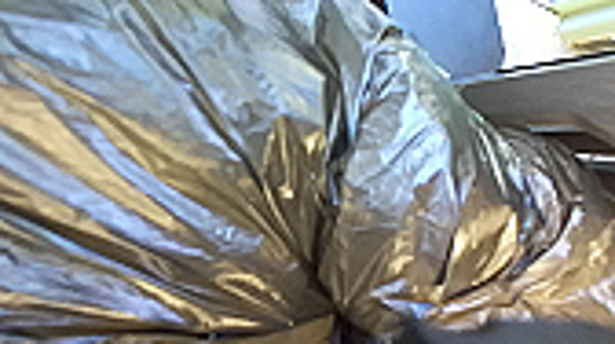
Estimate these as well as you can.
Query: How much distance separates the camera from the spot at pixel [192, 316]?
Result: 133 millimetres
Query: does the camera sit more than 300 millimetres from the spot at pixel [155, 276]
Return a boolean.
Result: False
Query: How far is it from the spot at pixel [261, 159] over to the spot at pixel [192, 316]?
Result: 69 millimetres
